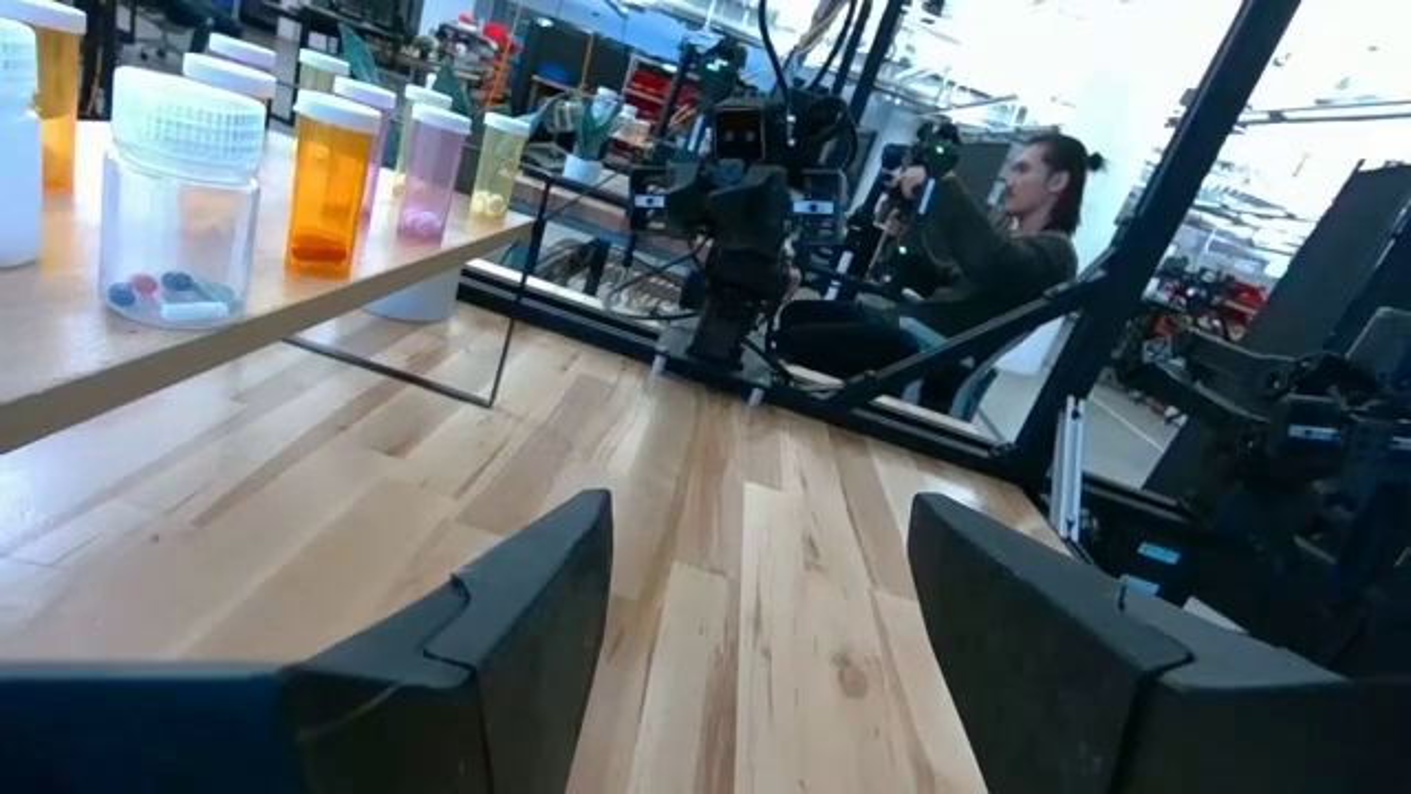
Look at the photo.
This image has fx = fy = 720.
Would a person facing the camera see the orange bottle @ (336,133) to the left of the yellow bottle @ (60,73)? yes
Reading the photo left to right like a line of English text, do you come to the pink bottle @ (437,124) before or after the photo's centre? before
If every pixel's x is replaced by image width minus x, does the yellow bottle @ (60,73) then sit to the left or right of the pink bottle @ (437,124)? right
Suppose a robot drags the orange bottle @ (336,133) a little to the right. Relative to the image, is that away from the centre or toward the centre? toward the centre
